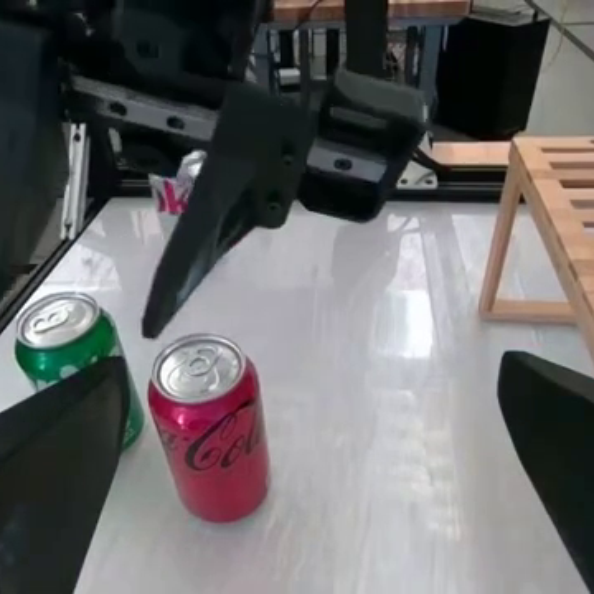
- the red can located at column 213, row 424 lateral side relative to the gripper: Left.
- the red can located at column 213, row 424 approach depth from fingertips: 0.15 meters.
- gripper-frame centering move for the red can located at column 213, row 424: 0.04 meters left / 0.11 meters down.
